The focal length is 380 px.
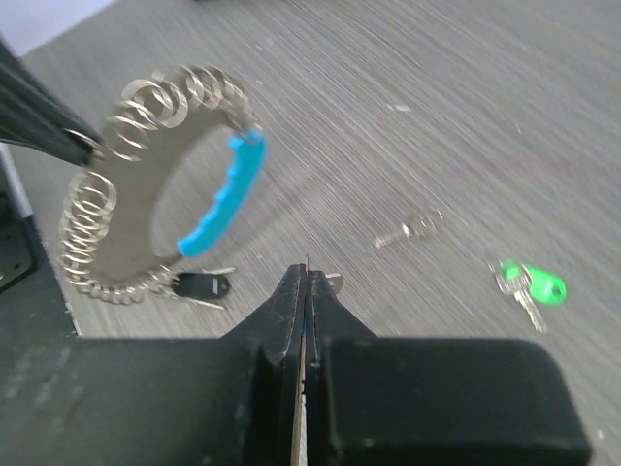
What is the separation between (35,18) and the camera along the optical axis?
546 mm

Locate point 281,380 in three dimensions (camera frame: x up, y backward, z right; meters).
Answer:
(-0.019, -0.048, -0.004)

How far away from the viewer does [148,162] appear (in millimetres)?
206

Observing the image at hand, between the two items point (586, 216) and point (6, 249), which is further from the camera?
point (6, 249)

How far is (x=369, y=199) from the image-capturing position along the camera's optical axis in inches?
13.54

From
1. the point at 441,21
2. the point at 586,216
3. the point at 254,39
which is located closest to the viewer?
the point at 586,216

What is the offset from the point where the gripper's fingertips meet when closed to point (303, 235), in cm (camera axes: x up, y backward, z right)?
(1.5, -19.1, -0.5)

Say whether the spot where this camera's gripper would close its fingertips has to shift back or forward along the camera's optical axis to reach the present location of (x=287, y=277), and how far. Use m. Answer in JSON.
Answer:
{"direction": "back", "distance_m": 0.019}

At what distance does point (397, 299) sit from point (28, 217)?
1.285ft

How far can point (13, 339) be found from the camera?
0.345 metres

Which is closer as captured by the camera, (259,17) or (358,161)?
(358,161)

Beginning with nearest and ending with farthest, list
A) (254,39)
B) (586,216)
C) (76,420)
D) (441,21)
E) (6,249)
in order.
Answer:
(76,420), (586,216), (6,249), (441,21), (254,39)

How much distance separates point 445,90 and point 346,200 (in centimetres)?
15.5

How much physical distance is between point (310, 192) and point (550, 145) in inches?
8.58

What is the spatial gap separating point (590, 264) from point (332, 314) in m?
0.285

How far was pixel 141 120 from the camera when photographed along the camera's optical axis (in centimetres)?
19.0

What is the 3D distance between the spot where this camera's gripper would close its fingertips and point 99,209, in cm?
13.0

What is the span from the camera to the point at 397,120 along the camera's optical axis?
37.3 centimetres

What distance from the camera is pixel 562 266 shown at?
0.958 feet

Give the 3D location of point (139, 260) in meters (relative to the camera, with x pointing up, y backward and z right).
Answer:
(-0.019, -0.255, -0.116)

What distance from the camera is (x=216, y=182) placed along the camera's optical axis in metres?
0.380

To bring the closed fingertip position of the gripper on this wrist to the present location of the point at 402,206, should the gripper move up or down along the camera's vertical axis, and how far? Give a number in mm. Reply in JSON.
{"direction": "up", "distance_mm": 41}

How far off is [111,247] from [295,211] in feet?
0.543

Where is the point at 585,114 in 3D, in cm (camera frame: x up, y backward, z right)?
(10.7, -34.1, 24.8)

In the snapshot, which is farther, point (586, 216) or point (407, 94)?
point (407, 94)

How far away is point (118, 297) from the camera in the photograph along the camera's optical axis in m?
0.262

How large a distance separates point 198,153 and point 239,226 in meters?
0.103
